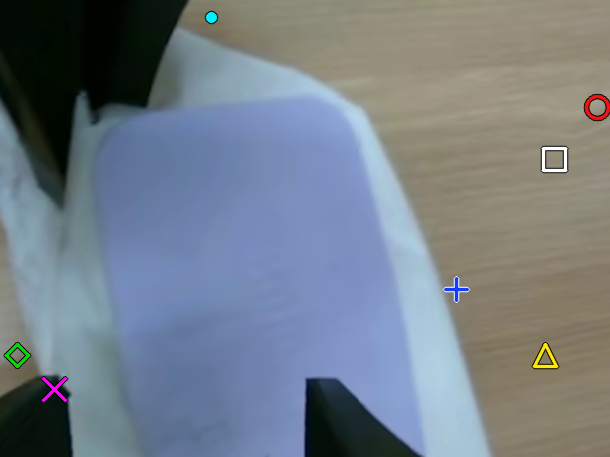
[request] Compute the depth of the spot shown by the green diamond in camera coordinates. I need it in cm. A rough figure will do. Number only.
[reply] 20
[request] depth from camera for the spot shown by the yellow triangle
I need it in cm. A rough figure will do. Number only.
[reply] 25
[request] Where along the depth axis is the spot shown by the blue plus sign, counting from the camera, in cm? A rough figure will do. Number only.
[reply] 25
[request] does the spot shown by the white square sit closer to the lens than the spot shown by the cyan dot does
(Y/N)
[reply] N
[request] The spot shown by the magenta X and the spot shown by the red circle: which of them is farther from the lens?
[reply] spot shown by the red circle
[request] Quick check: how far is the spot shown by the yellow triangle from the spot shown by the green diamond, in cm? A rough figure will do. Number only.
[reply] 20
